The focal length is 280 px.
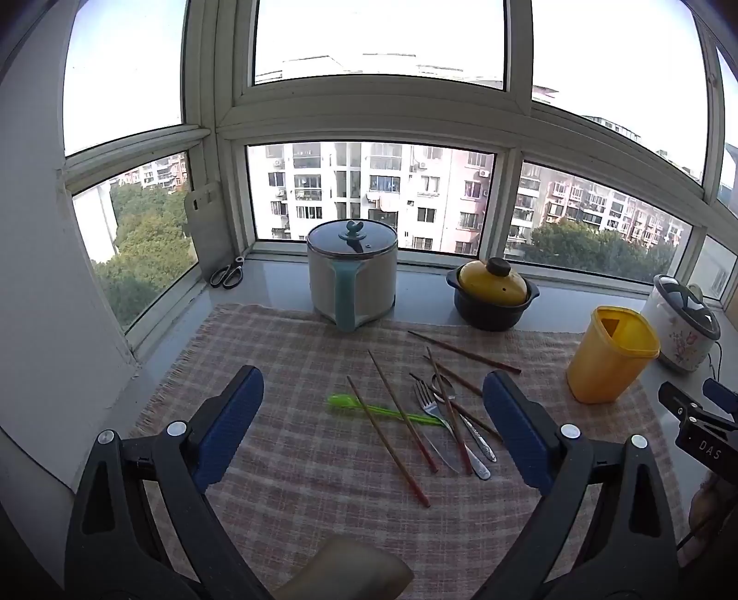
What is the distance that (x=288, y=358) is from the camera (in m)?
0.456

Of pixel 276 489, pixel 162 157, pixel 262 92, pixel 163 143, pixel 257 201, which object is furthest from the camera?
pixel 257 201

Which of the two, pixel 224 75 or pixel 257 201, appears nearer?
pixel 224 75

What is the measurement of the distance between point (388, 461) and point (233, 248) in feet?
2.220

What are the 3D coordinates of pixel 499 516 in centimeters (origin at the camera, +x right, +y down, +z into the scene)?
(15.8, 27.3, 23.6)

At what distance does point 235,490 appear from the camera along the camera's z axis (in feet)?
0.853

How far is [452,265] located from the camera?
0.710 meters

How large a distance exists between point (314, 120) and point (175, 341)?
1.796ft

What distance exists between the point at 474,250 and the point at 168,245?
0.777 meters

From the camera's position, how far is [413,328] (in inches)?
20.73

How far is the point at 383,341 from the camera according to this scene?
0.496m

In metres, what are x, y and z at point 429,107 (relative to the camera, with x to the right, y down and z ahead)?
(0.122, -0.374, 0.484)

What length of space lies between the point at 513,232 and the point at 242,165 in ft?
2.418

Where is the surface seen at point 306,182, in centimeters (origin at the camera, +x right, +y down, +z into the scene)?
(-16.1, -27.9, 67.9)

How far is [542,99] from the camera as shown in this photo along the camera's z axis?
1.535 ft

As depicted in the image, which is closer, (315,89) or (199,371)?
(199,371)

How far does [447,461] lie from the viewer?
0.311 meters

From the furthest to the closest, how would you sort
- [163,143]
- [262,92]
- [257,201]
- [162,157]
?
[257,201]
[262,92]
[162,157]
[163,143]

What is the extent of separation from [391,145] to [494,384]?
0.624 meters

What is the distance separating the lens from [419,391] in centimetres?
40.2

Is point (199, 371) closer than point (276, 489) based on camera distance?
No

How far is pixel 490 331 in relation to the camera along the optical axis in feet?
1.688

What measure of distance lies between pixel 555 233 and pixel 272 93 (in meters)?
0.801
